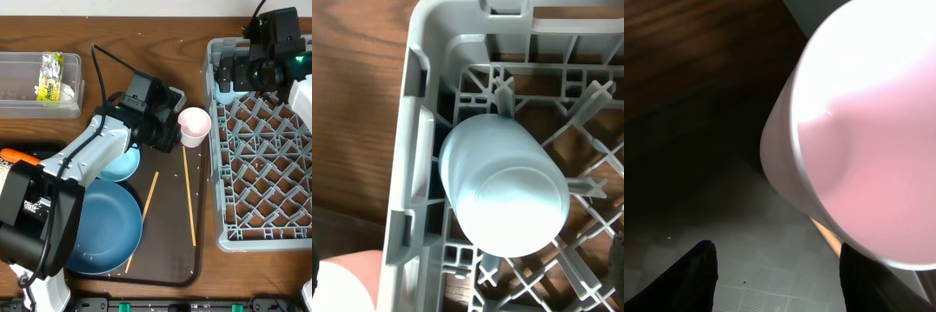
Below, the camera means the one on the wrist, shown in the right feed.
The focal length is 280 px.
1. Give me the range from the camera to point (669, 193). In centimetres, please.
about 13.5 cm
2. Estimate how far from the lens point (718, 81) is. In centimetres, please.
about 14.7 cm
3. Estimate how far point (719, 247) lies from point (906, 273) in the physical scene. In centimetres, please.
about 11.2 cm
